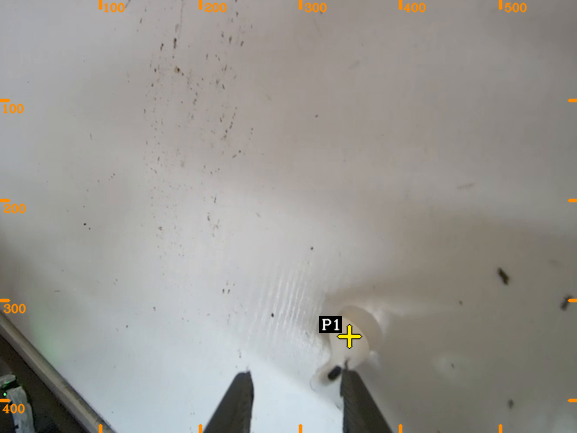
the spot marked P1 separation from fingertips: 2.9 centimetres
